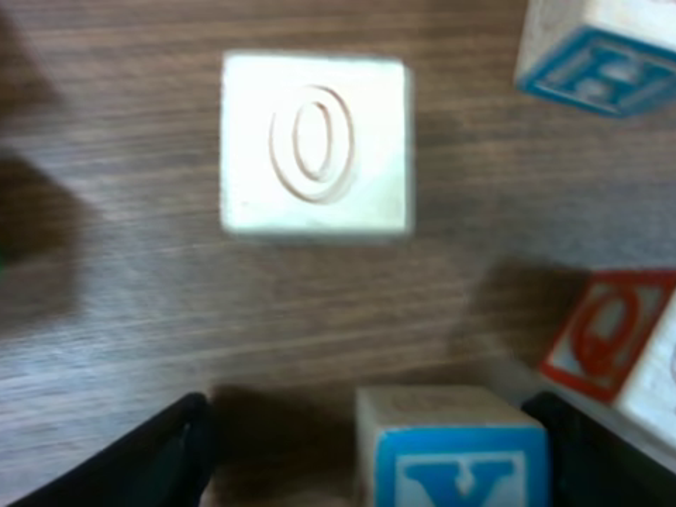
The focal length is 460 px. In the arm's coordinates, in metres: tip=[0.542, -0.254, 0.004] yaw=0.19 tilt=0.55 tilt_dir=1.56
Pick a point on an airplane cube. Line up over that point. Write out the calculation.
Airplane cube: pixel (452, 445)
Spot straight below the gripper: (369, 416)
Gap right in the picture ≈ 0.012 m
Gap up in the picture ≈ 0.000 m
Picture right, in the arm's axes = (cos(yaw), sin(yaw)) = (cos(0.19), sin(0.19)) = (0.982, 0.189)
Picture up, in the arm's axes = (-sin(yaw), cos(yaw)) = (-0.189, 0.982)
Move = gap right * picture right + gap up * picture up = 0.012 * (0.982, 0.189) + 0.000 * (-0.189, 0.982) = (0.012, 0.002) m
New position = tip + move = (0.542, -0.254) + (0.012, 0.002) = (0.554, -0.252) m
Distance to move = sqrt(0.012^2 + 0.002^2) = 0.012 m
Lined up before the move (within 0.02 m)? 0.012 < 0.02, so yes
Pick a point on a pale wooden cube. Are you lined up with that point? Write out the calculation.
Pale wooden cube: pixel (318, 107)
Spot straight below the gripper: (369, 416)
Gap right in the picture ≈ -0.011 m
Gap up in the picture ≈ 0.058 m
Picture right, in the arm's axes = (cos(yaw), sin(yaw)) = (cos(0.19), sin(0.19)) = (0.982, 0.189)
Picture up, in the arm's axes = (-sin(yaw), cos(yaw)) = (-0.189, 0.982)
Move = gap right * picture right + gap up * picture up = -0.011 * (0.982, 0.189) + 0.058 * (-0.189, 0.982) = (-0.022, 0.055) m
New position = tip + move = (0.542, -0.254) + (-0.022, 0.055) = (0.520, -0.199) m
Distance to move = sqrt((-0.022)^2 + 0.055^2) = 0.059 m
Lined up (within 0.02 m)? 0.059 >= 0.02, so no
